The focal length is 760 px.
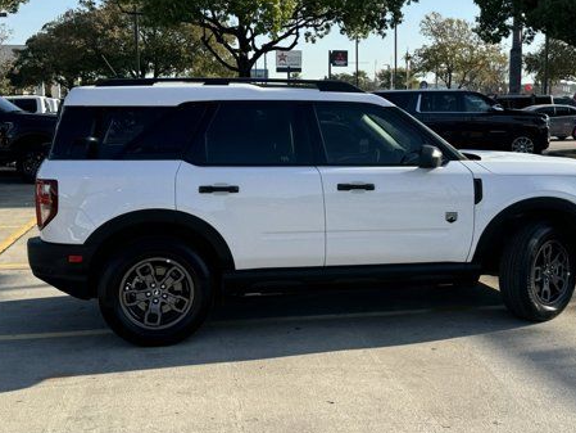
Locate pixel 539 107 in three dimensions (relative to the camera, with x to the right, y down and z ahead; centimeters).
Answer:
(944, -409, 2779)

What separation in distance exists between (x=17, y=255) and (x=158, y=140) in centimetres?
411

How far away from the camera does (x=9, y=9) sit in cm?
2083

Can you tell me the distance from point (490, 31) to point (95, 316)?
20033mm

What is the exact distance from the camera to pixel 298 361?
510 cm

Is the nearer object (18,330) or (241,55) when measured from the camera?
(18,330)

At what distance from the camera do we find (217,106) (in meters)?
5.47

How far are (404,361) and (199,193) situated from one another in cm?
180

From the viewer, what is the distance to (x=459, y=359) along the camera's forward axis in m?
5.05

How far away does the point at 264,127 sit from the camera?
5.50 meters

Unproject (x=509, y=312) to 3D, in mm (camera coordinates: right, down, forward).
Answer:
(1777, 771, 5987)

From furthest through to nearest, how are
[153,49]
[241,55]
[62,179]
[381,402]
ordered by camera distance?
[153,49] → [241,55] → [62,179] → [381,402]

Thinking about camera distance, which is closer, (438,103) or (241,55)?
(438,103)

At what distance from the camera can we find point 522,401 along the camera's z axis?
4.29 meters

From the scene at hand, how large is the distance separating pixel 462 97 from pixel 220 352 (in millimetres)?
13708

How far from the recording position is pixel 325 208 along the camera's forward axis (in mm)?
5377

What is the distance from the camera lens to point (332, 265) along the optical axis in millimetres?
5477

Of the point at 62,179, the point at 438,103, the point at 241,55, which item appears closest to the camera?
the point at 62,179

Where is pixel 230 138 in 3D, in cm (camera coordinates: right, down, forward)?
(-41, -56, 544)

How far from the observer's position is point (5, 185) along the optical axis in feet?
51.3

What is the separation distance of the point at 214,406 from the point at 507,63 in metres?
68.5

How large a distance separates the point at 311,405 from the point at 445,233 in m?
1.88
